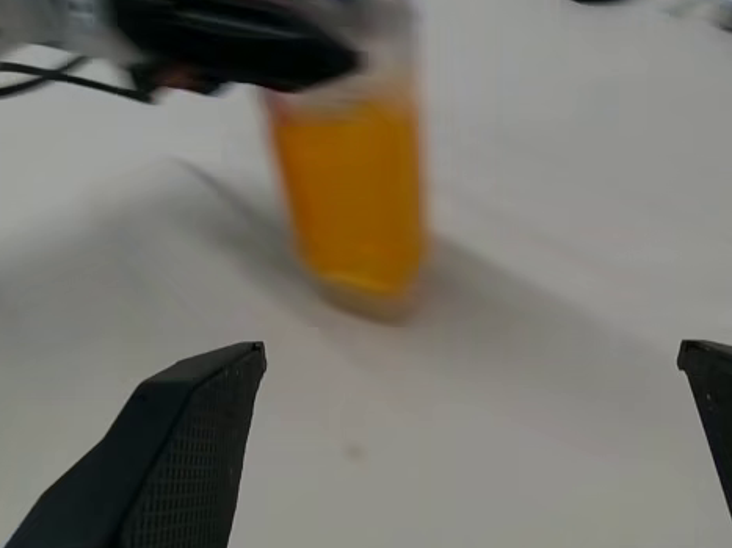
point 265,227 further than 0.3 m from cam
yes

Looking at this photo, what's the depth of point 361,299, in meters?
approx. 0.299 m

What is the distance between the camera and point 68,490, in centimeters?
approx. 6.3 cm

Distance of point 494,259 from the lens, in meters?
approx. 0.314 m

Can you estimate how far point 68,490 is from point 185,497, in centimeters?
approx. 1.3 cm

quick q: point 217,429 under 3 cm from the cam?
no

